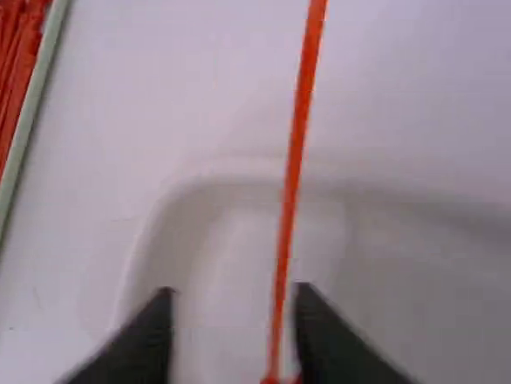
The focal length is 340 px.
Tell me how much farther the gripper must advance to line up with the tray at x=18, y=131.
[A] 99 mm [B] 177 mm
[B]
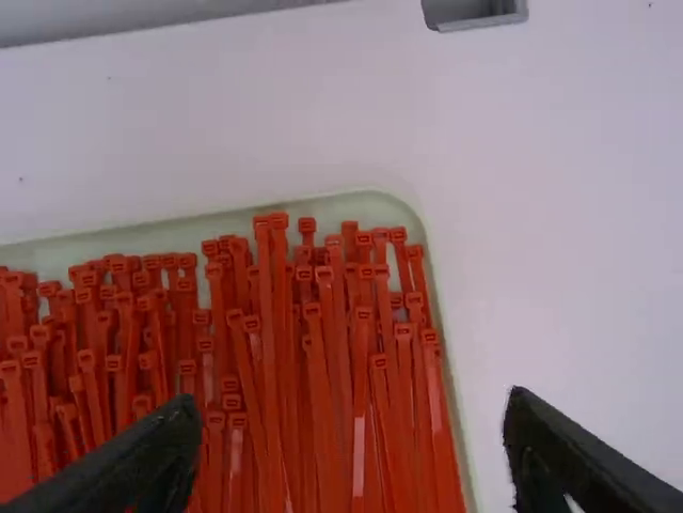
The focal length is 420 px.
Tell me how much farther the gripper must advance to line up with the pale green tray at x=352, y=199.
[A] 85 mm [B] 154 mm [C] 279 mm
[B]
